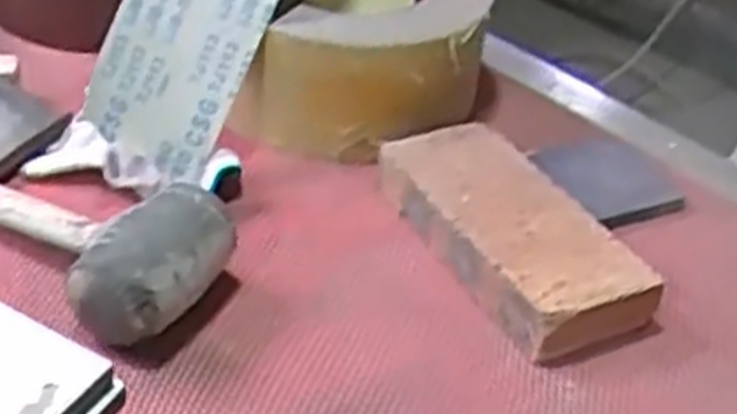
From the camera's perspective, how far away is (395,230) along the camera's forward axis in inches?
35.98

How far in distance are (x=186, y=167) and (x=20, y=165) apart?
14.2cm

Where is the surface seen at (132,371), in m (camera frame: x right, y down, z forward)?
(-0.157, 0.109, 0.740)

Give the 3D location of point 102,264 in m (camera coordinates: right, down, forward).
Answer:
(-0.173, 0.037, 0.722)

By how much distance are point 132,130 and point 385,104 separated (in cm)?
21.9

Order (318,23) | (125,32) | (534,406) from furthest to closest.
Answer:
1. (318,23)
2. (125,32)
3. (534,406)

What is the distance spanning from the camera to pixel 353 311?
0.830m

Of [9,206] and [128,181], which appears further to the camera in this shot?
[128,181]

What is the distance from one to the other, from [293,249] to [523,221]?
0.175m

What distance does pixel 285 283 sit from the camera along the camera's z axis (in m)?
0.837

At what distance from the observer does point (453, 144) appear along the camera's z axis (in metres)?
0.930

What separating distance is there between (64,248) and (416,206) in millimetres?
285

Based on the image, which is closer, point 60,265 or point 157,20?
point 60,265

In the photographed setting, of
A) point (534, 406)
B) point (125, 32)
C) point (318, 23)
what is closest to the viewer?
point (534, 406)

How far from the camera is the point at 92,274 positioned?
2.370 feet

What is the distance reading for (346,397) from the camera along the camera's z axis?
2.429ft

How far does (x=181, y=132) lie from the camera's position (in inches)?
34.71

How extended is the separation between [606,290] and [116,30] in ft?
1.404

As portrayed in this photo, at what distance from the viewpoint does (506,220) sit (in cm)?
85.1

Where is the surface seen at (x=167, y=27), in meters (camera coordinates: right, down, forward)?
(-0.165, -0.148, 0.913)

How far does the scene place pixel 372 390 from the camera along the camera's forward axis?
74.9 centimetres

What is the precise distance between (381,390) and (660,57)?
2.173m

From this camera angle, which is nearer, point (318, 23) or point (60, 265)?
point (60, 265)
